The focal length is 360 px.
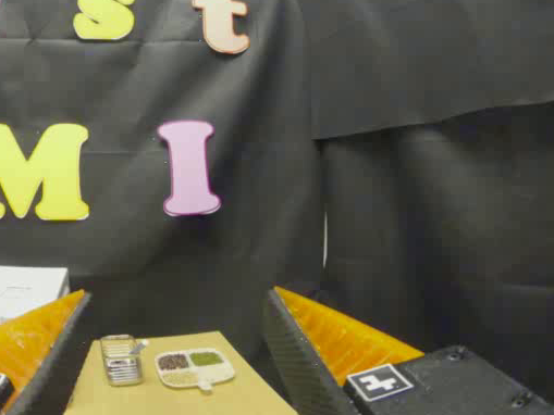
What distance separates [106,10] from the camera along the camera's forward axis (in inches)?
32.94

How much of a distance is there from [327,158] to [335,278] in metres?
0.453

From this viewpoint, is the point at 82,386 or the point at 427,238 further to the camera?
the point at 427,238

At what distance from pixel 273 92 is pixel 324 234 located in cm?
57.4

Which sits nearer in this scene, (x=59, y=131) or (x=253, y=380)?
(x=253, y=380)

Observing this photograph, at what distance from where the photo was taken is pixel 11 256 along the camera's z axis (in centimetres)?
77.0

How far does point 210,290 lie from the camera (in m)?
1.058

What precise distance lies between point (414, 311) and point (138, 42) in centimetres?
122.7

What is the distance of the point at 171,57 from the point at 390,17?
69.5 centimetres

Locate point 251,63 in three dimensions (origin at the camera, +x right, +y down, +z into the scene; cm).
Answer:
(-6.0, -52.5, 105.3)

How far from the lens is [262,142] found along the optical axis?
1.115 metres

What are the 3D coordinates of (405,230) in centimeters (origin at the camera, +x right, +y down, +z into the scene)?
(37.1, 8.4, 96.2)

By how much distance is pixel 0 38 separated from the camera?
0.673 meters

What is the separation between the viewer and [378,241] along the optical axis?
1.036 m

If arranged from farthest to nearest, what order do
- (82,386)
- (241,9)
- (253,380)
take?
(241,9)
(253,380)
(82,386)

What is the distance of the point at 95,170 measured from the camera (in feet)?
2.870

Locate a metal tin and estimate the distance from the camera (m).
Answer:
(121, 357), 0.677 m

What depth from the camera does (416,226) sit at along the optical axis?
935 millimetres
